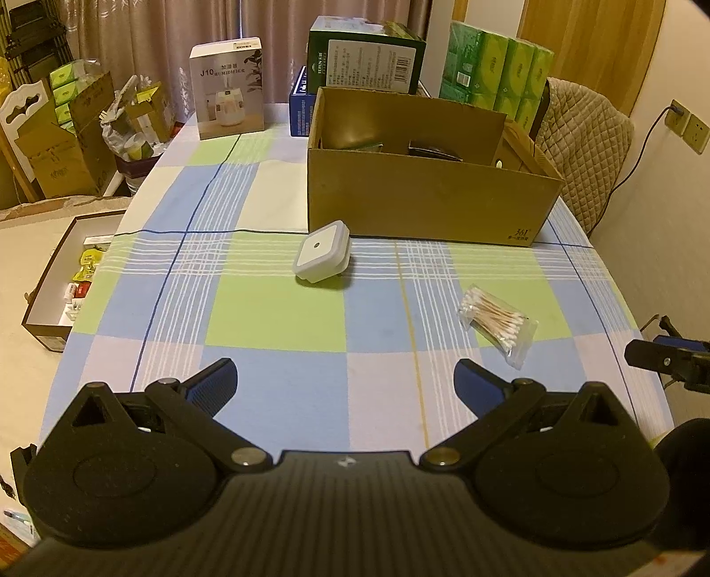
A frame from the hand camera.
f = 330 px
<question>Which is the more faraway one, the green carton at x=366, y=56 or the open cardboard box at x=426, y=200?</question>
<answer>the green carton</answer>
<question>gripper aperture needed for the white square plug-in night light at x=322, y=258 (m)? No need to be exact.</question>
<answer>about 0.07 meters</answer>
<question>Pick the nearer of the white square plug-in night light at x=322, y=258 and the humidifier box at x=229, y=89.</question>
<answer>the white square plug-in night light</answer>
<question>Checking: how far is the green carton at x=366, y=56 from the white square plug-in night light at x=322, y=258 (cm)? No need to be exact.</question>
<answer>about 39 centimeters</answer>
